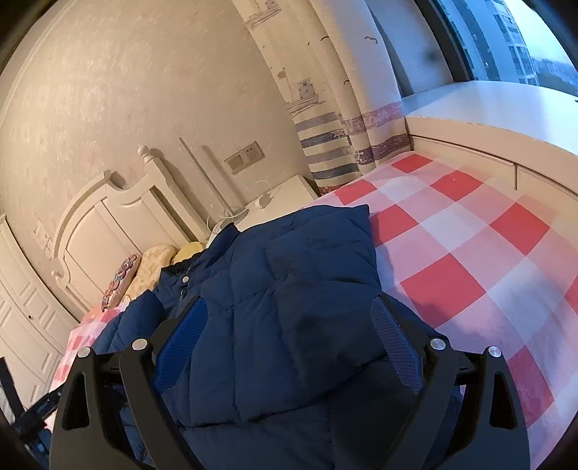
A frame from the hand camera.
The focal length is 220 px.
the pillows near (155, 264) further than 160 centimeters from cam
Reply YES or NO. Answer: NO
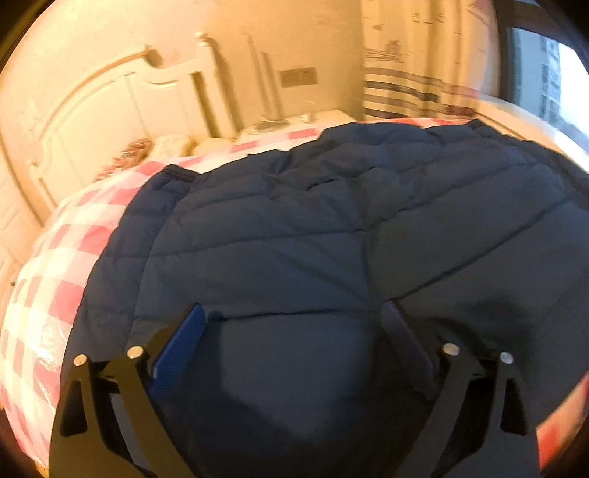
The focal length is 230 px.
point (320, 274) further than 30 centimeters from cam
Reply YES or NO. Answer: NO
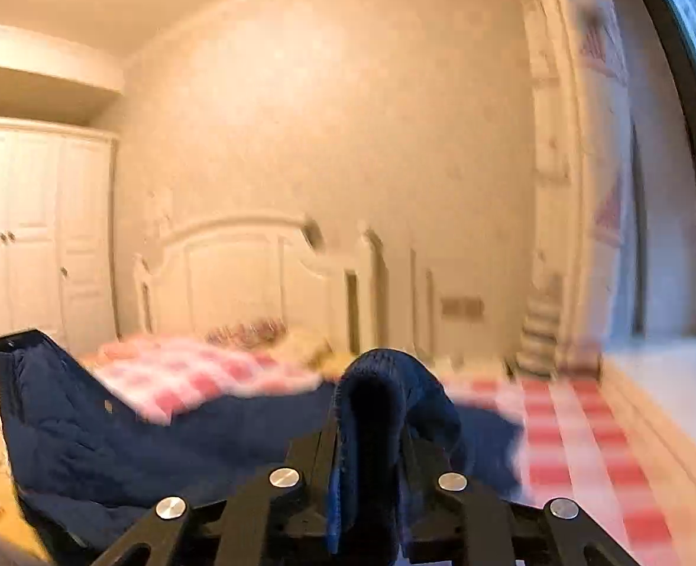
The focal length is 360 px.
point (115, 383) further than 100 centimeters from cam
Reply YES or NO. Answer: NO
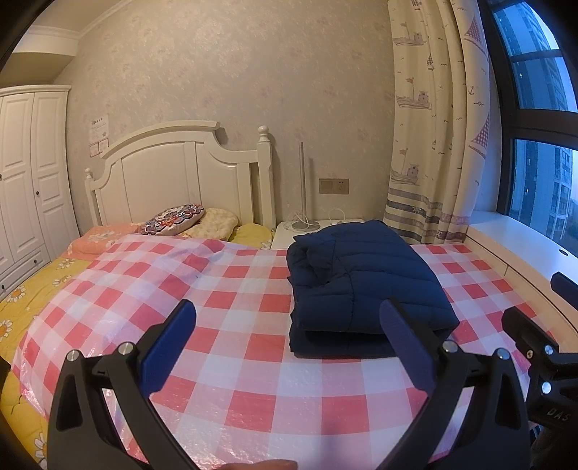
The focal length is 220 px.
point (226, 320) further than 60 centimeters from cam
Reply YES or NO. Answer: NO
